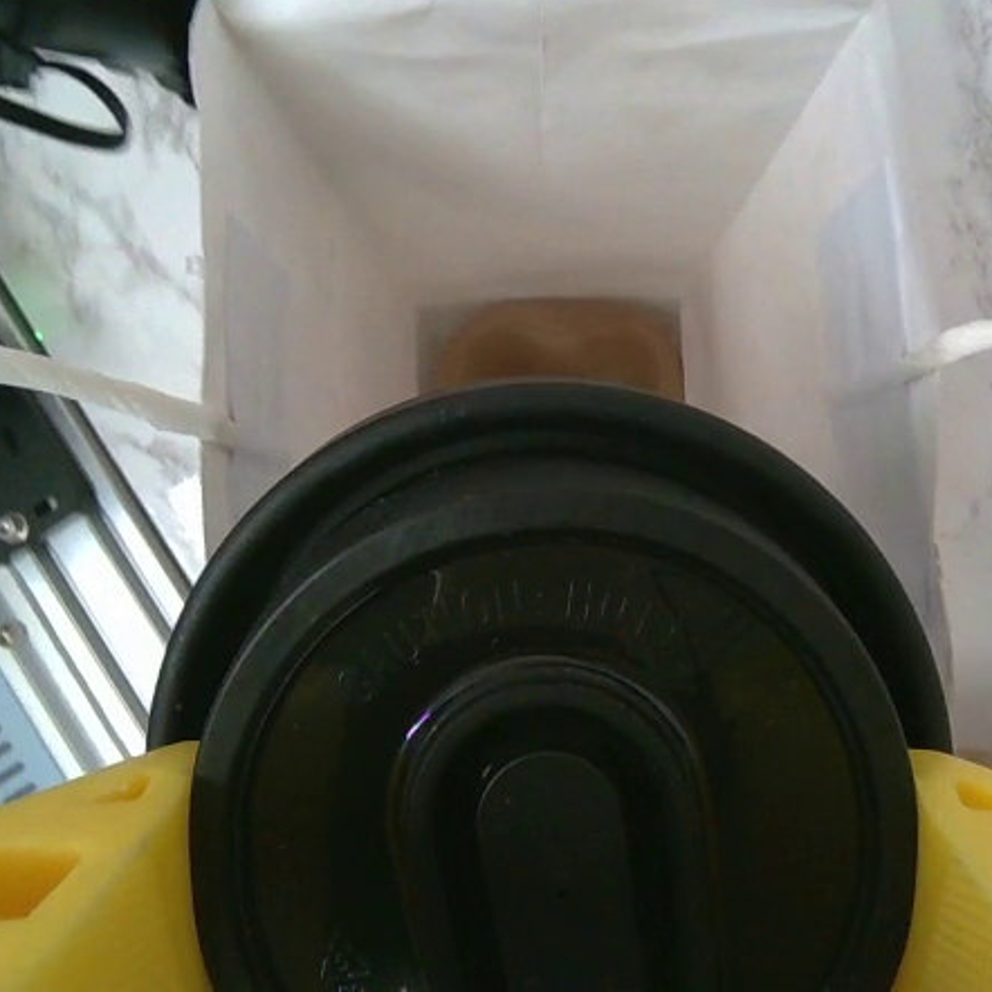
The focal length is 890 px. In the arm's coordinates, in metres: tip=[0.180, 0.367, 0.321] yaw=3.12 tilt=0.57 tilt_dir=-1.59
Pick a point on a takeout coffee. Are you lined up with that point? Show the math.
Takeout coffee: at (546, 658)
Going straight down, the gripper lands at: (549, 796)
Gap right in the picture ≈ 0.000 m
Gap up in the picture ≈ 0.016 m
Picture right, in the arm's axes = (cos(yaw), sin(yaw)) = (cos(3.12), sin(3.12)) = (-1.000, 0.022)
Picture up, in the arm's axes = (-sin(yaw), cos(yaw)) = (-0.022, -1.000)
Move = gap right × picture right + gap up × picture up = 0.000 × (-1.000, 0.022) + 0.016 × (-0.022, -1.000) = (0.000, -0.016) m
New position = tip + move = (0.180, 0.367) + (0.000, -0.016) = (0.180, 0.351) m
Length of the move = √(0.000² + (-0.016)²) = 0.016 m
Lined up (within 0.02 m)? 0.016 < 0.02, so yes
